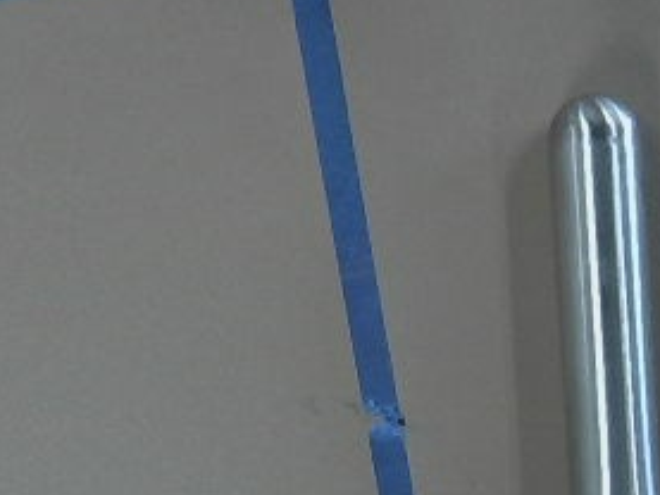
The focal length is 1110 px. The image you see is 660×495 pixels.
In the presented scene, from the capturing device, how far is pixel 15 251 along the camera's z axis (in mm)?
309

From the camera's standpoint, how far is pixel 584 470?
0.300m

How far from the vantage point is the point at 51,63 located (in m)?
0.304

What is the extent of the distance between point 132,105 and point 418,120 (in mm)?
77

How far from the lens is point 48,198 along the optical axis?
0.307 metres

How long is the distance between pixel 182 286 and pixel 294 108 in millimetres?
58

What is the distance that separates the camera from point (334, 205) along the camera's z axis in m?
0.307

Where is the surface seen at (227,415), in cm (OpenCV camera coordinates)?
(-2.9, 4.7, 31.2)

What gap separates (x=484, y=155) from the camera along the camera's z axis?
30.6 cm

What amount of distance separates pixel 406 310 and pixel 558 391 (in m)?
0.050

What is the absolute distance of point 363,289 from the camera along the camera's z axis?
0.309 meters

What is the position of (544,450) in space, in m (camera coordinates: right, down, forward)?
(0.062, 0.059, 0.313)

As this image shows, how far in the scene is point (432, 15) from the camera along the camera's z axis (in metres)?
0.302

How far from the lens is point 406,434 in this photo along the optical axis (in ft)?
1.026

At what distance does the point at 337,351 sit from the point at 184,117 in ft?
0.251

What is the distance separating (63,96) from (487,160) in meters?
0.116

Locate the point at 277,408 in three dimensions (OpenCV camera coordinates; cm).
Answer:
(-1.5, 4.5, 31.2)

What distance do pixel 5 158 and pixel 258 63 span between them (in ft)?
0.238
